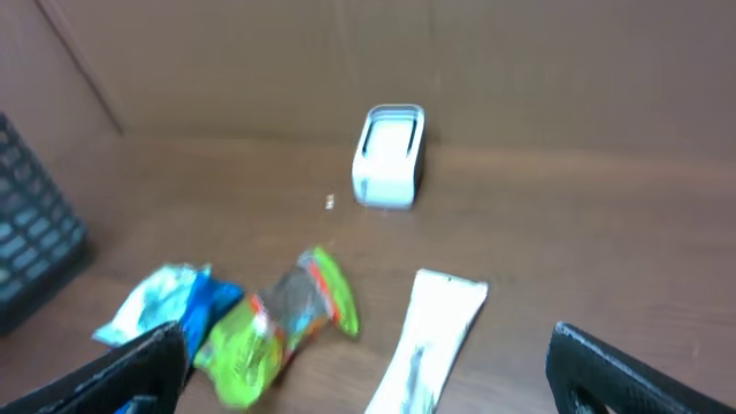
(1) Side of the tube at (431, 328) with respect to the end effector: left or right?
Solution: right
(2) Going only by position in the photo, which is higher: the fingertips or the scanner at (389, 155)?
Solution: the scanner at (389, 155)
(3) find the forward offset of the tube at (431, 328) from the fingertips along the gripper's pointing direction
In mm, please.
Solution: around 196 millimetres
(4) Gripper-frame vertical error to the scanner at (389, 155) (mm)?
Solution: down by 81 millimetres
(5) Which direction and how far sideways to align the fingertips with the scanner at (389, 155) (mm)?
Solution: right by 31 millimetres
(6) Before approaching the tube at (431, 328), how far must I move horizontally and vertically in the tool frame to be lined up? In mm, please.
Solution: right by 61 millimetres, down by 176 millimetres
